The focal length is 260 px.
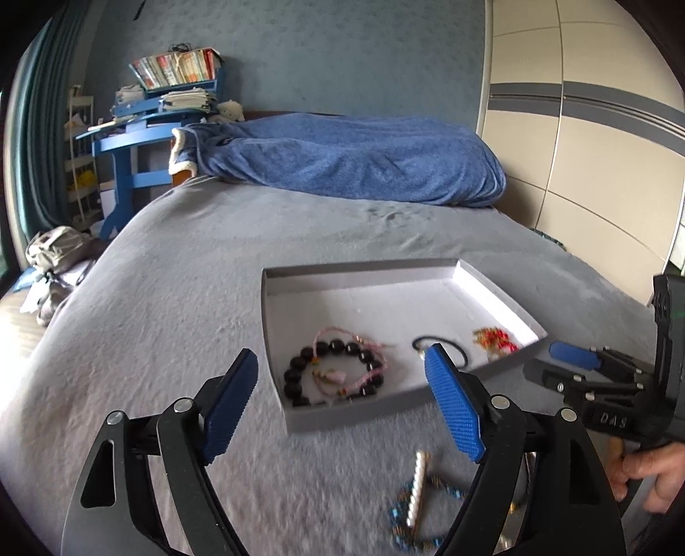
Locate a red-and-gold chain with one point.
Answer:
[494,338]

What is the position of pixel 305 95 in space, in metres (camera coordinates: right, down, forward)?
(-0.239, -1.211, 1.376)

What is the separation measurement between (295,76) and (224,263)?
5.229 ft

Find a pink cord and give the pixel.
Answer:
[334, 377]

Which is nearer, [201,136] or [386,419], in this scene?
[386,419]

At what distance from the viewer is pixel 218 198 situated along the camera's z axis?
0.686 metres

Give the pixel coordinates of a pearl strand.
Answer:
(415, 488)

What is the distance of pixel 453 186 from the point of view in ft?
3.029

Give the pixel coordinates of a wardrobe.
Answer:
(599, 150)

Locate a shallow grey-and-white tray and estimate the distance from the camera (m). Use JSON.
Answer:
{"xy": [299, 421], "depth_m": 0.155}

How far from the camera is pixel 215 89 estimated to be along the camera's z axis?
1.106 meters

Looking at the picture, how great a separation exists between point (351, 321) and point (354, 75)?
1773mm

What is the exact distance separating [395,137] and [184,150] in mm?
874

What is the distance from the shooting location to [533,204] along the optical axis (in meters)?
1.305

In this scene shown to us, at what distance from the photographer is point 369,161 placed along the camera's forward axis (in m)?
0.926

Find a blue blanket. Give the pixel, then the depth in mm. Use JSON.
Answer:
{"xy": [351, 158], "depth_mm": 912}

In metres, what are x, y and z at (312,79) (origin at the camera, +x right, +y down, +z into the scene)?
(-0.198, -1.312, 1.325)

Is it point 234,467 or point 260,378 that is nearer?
point 234,467

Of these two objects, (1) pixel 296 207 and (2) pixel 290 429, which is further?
(1) pixel 296 207

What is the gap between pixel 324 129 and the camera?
1.033 m

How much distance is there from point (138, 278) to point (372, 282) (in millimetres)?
331

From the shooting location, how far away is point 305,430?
6.51 inches

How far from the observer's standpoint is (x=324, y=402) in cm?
19.1
